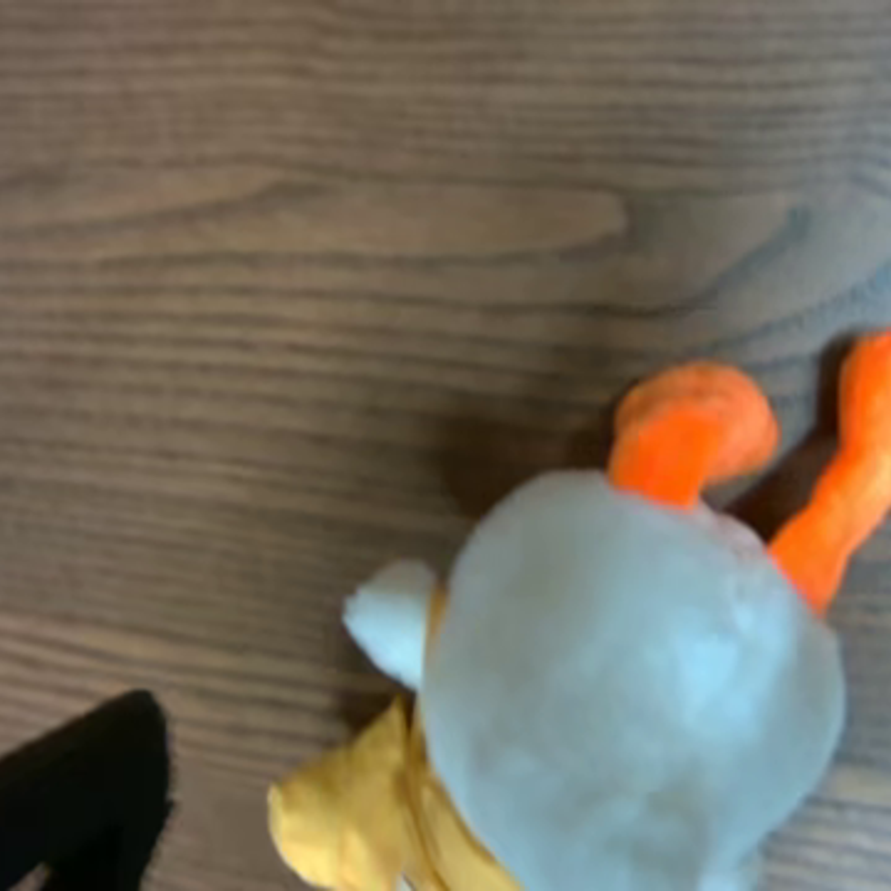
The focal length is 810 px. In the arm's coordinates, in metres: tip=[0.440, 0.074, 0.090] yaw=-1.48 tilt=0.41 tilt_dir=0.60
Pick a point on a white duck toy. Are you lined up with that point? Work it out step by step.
White duck toy: pixel (605, 753)
Going straight down, the gripper lands at: (594, 651)
Gap right in the picture ≈ 0.003 m
Gap up in the picture ≈ -0.015 m
Picture right, in the arm's axes = (cos(yaw), sin(yaw)) = (cos(-1.48), sin(-1.48)) = (0.091, -0.996)
Picture up, in the arm's axes = (-sin(yaw), cos(yaw)) = (0.996, 0.091)
Move = gap right × picture right + gap up × picture up = 0.003 × (0.091, -0.996) + (-0.015) × (0.996, 0.091) = (-0.015, -0.004) m
Target = tip + move = (0.440, 0.074) + (-0.015, -0.004) = (0.425, 0.070) m
Length of the move = √((-0.015)² + (-0.004)²) = 0.016 m
Lined up (within 0.02 m)? 0.016 < 0.02, so yes
